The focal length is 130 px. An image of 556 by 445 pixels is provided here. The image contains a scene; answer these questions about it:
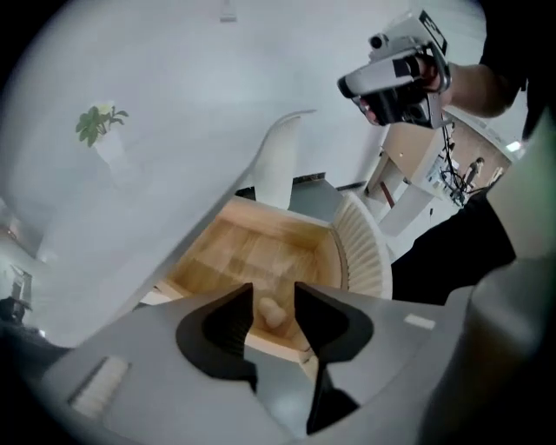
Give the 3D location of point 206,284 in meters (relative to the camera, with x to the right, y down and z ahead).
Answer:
(-0.150, 0.140, 0.249)

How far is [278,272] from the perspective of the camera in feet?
0.903

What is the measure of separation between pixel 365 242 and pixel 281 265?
183 mm

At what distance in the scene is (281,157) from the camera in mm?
729

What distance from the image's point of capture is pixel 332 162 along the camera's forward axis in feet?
4.177

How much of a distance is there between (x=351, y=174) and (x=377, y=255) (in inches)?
67.84

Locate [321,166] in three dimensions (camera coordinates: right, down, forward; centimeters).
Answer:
(48.8, -56.9, 127.9)

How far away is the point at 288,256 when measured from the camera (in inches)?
11.69

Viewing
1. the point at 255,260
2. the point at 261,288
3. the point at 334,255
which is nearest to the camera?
the point at 334,255

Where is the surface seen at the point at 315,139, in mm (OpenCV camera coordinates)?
(360, -724, 1035)

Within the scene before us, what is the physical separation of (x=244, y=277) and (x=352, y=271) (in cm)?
20.9

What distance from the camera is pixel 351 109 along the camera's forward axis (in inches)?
35.08

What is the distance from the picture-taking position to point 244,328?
0.262 ft

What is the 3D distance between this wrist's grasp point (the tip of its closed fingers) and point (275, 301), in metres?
0.170

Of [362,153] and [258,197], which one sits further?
[362,153]

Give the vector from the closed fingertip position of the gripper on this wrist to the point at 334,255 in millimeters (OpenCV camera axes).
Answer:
(97, 9, 110)

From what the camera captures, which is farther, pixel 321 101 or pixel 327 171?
pixel 327 171

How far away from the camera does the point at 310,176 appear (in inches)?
52.55

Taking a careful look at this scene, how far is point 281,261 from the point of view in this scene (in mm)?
291

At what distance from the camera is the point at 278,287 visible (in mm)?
256

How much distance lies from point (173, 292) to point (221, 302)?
18.2 centimetres

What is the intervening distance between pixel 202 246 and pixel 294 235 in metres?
0.226

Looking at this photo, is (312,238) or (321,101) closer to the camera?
(312,238)

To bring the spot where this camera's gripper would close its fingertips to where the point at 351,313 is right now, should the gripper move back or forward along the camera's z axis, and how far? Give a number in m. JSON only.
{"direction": "back", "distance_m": 0.063}

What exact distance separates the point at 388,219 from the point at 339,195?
0.713 meters

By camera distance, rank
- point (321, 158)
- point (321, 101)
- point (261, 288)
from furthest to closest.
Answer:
1. point (321, 158)
2. point (321, 101)
3. point (261, 288)

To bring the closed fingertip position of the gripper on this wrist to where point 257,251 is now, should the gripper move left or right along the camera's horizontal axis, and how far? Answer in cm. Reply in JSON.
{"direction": "left", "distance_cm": 5.0}
